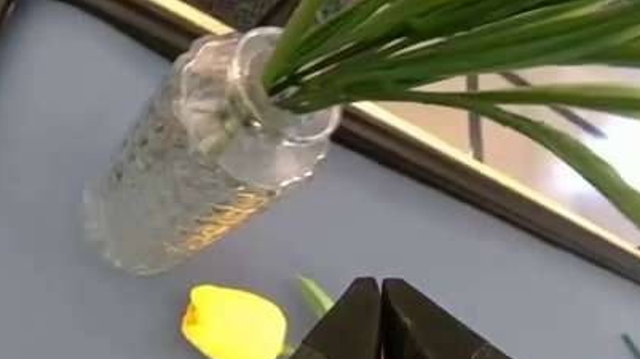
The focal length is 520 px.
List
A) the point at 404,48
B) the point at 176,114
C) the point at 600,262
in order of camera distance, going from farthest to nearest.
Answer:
the point at 600,262 > the point at 176,114 > the point at 404,48

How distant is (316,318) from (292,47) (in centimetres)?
17.7

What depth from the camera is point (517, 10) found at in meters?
0.096

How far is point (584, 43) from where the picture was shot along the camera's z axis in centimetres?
8.9

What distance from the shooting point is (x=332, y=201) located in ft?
1.019

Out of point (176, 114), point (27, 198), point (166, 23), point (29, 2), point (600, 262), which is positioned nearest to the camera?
point (176, 114)

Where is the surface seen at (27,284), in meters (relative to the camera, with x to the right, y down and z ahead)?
(-0.114, 0.041, 0.200)

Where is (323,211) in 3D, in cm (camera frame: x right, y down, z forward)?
(0.2, 1.9, 30.4)

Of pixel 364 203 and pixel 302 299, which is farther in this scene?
pixel 364 203

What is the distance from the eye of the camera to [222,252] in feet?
0.836

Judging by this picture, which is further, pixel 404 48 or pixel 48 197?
pixel 48 197

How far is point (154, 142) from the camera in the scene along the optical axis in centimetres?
15.8

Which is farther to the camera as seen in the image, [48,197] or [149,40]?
[149,40]

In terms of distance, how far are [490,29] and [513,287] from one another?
33.6 cm

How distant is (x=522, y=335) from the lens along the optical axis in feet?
1.248

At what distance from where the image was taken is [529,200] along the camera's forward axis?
1.400ft

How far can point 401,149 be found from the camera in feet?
1.135

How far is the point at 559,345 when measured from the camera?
40.6cm

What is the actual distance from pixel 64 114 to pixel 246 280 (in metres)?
0.113

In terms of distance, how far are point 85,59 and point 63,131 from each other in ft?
0.127

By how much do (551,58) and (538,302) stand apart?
0.365 meters

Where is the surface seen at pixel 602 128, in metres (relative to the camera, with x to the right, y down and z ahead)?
(1.498, -0.268, 2.714)

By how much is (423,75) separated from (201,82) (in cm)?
6.4
